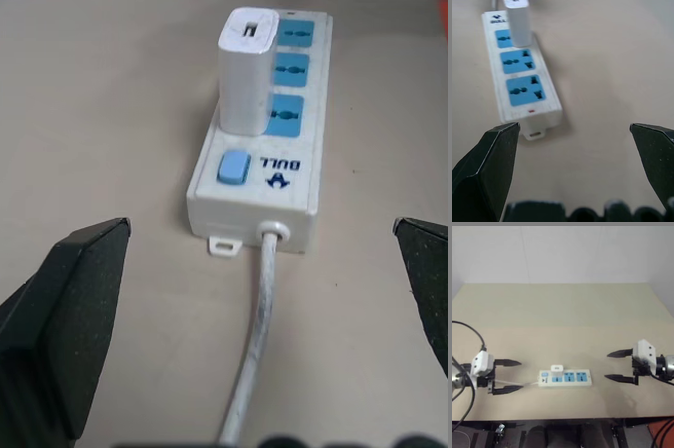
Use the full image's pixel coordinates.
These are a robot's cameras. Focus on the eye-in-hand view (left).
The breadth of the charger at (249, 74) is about 0.9in.
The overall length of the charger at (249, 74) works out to 2.2in.
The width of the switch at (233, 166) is 0.5in.
